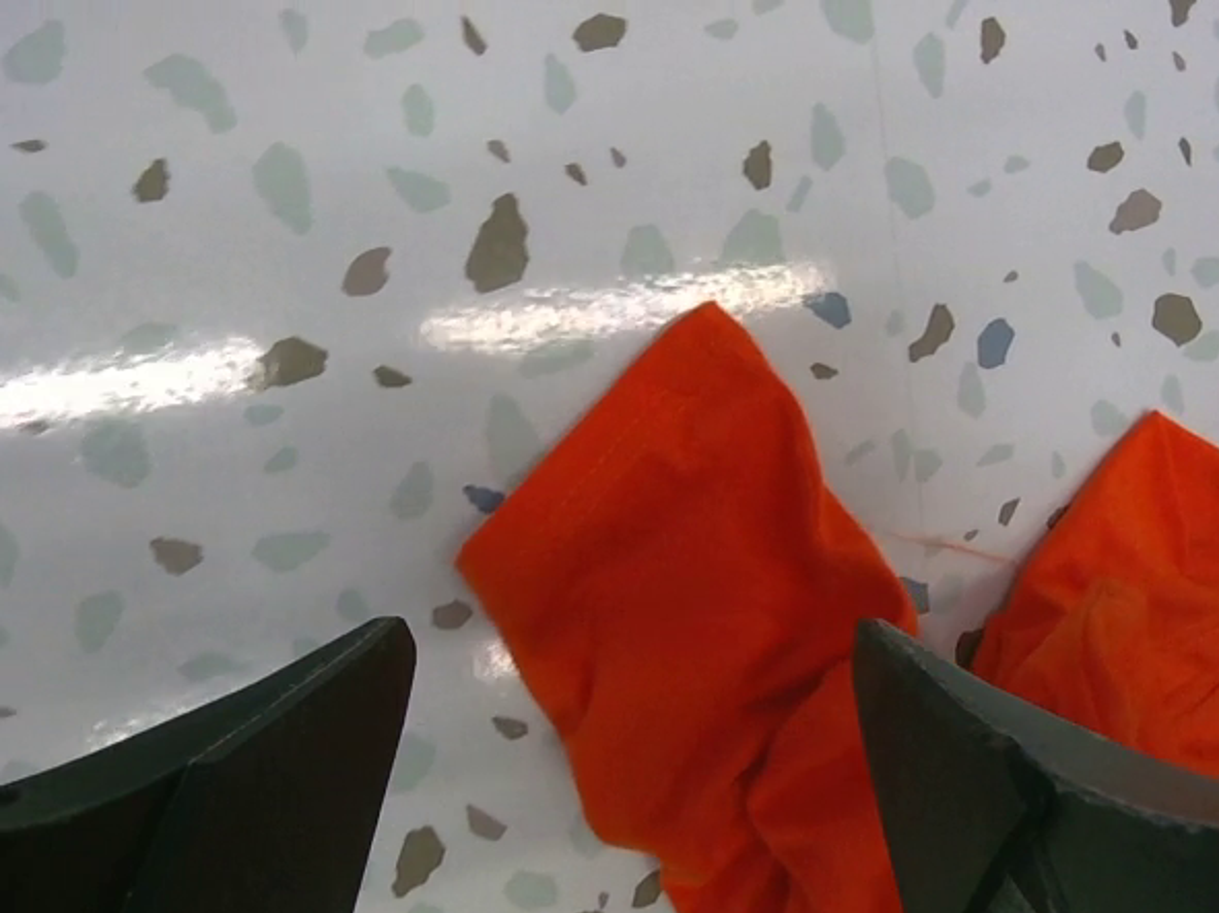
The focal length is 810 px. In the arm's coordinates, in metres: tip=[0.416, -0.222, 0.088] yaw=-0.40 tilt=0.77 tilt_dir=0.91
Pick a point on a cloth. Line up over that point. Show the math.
Cloth: at (675, 578)
Spot straight below the gripper: (578, 572)
Gap right in the picture: about 0.026 m
Gap up in the picture: about -0.002 m
Picture right, in the arm's axes = (cos(yaw), sin(yaw)) = (cos(-0.40), sin(-0.40)) = (0.921, -0.389)
Picture up, in the arm's axes = (-sin(yaw), cos(yaw)) = (0.389, 0.921)
Move = gap right * picture right + gap up * picture up = 0.026 * (0.921, -0.389) + (-0.002) * (0.389, 0.921) = (0.023, -0.012) m
Target = tip + move = (0.416, -0.222) + (0.023, -0.012) = (0.439, -0.234) m
Distance to move = sqrt(0.023^2 + (-0.012)^2) = 0.026 m
Already lined up (within 0.02 m)? 0.026 >= 0.02, so no
